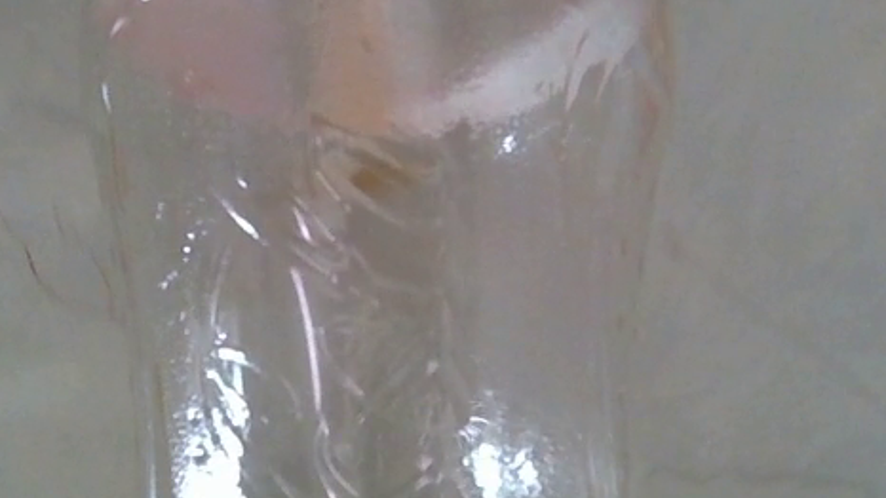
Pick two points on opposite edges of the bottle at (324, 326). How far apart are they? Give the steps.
Actual size ≈ 10.0 cm
Endpoints: (132, 326), (628, 326)
Size in the image = 628 − 132 = 496 px
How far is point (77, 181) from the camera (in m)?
0.150
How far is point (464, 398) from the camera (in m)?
0.119
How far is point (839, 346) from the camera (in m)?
0.160
